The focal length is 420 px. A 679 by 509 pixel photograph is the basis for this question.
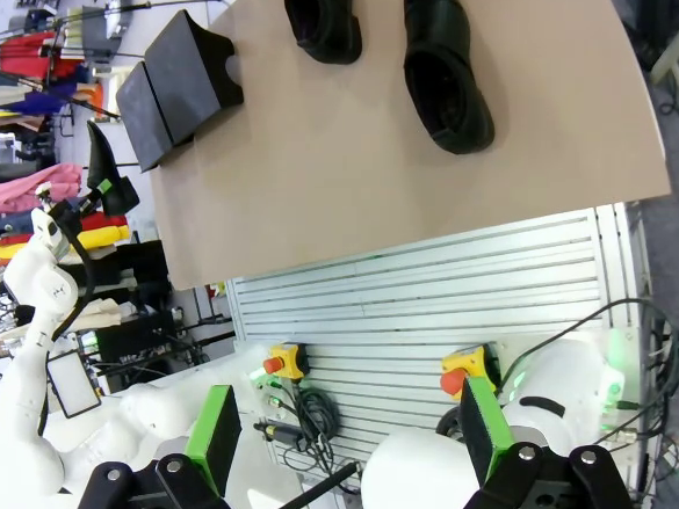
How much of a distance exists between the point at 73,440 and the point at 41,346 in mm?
401

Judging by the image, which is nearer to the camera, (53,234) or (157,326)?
(53,234)

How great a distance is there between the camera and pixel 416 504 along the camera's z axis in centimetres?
32.3

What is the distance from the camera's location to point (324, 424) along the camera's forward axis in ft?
3.23

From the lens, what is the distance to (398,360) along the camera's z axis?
2.724ft

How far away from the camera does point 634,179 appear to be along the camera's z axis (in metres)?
0.38

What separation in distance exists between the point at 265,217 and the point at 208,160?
241mm

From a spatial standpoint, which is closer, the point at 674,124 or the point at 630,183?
the point at 630,183

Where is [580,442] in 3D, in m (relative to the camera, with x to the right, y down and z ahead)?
(0.292, 0.224, 0.415)

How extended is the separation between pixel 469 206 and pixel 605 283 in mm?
244

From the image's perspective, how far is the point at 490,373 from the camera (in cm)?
67.6

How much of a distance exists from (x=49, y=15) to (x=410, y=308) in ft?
19.68

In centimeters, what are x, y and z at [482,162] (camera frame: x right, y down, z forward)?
(18.2, -11.8, 51.1)

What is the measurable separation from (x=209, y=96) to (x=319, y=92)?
0.25 m

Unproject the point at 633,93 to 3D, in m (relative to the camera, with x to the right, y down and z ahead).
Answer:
(0.325, -0.183, 0.365)

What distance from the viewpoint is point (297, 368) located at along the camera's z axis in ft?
3.29

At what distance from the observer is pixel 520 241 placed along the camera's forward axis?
0.62 meters

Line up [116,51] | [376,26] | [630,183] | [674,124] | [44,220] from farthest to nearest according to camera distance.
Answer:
1. [116,51]
2. [674,124]
3. [44,220]
4. [376,26]
5. [630,183]

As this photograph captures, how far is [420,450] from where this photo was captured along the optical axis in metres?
0.36

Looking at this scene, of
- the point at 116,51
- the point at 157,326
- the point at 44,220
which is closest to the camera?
the point at 44,220

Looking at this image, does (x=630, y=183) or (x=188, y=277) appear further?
(x=188, y=277)

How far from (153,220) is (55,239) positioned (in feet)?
8.90

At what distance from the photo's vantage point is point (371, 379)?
2.916 feet
